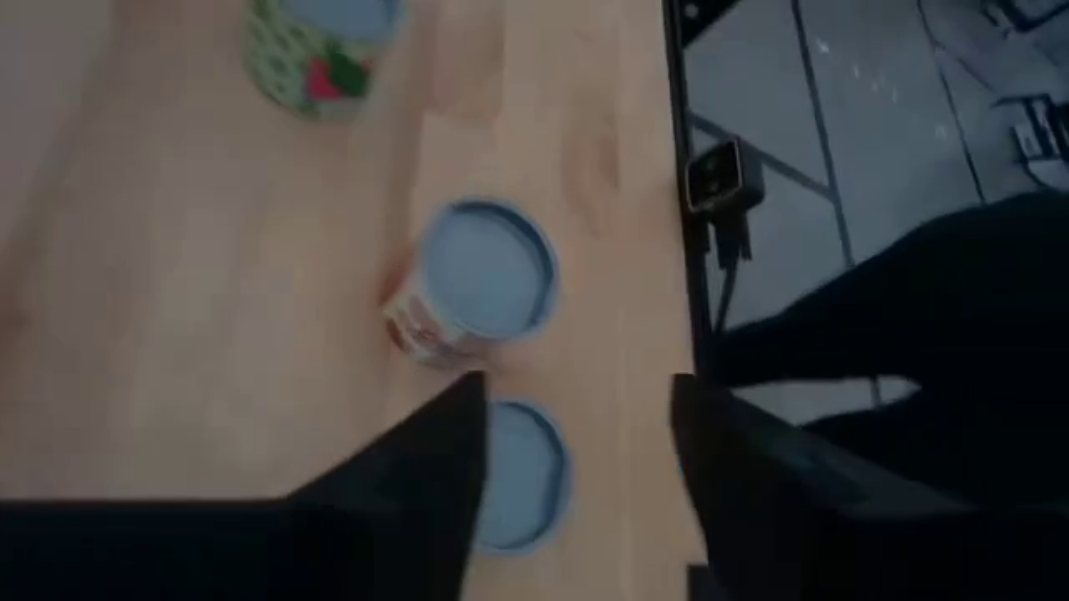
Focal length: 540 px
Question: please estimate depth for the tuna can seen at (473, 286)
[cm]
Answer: about 23.0 centimeters

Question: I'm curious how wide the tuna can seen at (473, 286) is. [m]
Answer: about 0.060 meters

